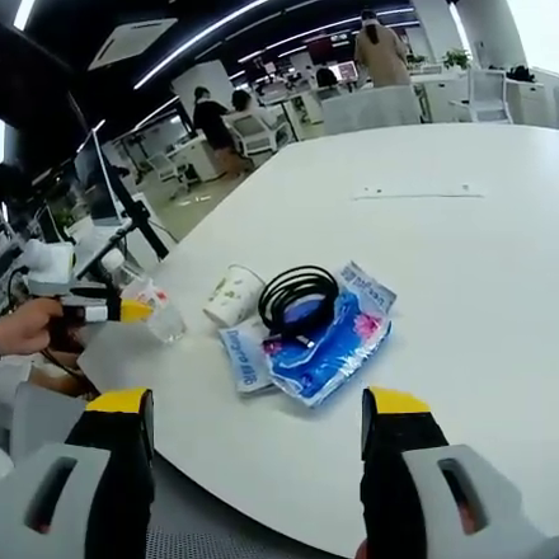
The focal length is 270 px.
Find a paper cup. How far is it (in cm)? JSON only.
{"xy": [235, 295], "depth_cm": 36.4}
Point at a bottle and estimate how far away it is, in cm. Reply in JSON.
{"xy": [165, 323], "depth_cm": 38.7}
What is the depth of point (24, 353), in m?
0.260
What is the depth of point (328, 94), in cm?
226.5
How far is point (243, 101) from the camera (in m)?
2.526
